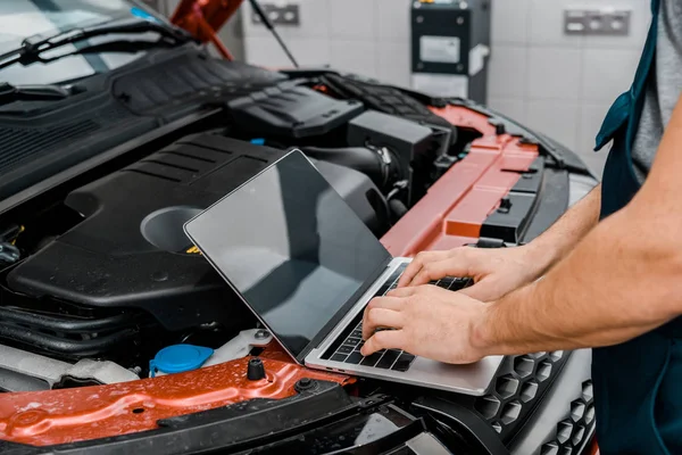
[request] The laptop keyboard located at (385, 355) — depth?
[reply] 154.1 centimetres
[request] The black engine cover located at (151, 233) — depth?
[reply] 177.3 centimetres
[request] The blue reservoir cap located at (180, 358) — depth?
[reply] 158.4 centimetres
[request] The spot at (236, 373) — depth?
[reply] 153.7 centimetres
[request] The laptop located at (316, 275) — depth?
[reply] 167.0 centimetres
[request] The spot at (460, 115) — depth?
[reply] 248.8 centimetres
